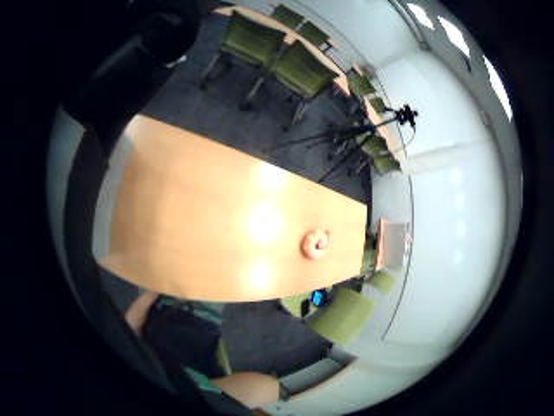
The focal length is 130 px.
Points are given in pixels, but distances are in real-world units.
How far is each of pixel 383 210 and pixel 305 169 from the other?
203.1 cm

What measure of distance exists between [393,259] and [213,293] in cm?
138.3

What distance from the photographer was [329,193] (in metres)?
0.587

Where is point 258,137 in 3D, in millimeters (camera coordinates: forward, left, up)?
(1246, 229, 638)

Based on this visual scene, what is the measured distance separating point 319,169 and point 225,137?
1.193m

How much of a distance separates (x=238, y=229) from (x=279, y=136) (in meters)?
1.307

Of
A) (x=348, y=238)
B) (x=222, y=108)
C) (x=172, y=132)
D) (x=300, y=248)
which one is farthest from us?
(x=222, y=108)

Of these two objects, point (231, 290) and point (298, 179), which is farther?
point (298, 179)

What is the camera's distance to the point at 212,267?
30.9 centimetres

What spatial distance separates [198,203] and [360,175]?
276.4 centimetres

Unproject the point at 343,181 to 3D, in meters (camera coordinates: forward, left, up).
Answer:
(1.972, -1.006, 0.308)

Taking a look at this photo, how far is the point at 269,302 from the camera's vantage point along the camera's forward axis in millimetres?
1148

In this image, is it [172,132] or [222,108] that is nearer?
[172,132]

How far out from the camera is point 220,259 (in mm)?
325

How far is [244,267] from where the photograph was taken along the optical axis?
36.0cm

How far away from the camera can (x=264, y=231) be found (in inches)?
15.97

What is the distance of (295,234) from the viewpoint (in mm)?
470

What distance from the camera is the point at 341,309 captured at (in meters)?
0.807

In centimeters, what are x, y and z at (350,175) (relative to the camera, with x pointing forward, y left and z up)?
(209.5, -120.9, 42.5)

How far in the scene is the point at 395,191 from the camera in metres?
2.055

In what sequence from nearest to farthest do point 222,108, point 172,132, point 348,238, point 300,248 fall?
point 172,132 < point 300,248 < point 348,238 < point 222,108

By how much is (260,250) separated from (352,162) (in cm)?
241.8
